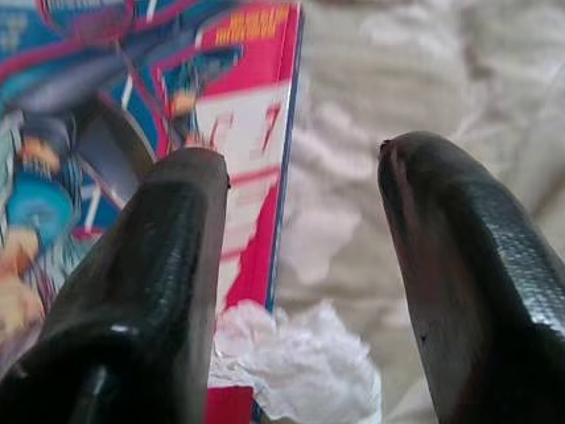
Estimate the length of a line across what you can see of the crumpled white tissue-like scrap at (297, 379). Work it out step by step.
True size ≈ 3.7 cm
Opposite edges: (291, 422), (309, 309)
Size in pixels = √((309 − 291)² + (422 − 309)²) = 114 px
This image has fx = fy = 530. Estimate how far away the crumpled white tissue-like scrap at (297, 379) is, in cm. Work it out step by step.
Distance from the camera = focal length × true size / size in pixels = 530 × 3.7 / 114 = 17.2 cm
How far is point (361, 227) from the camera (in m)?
0.216
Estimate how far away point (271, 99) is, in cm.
23.5
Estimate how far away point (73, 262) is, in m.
0.192
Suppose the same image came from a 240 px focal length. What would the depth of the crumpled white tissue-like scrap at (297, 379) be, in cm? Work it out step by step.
Distance from the camera = focal length × true size / size in pixels = 240 × 3.7 / 114 = 7.8 cm
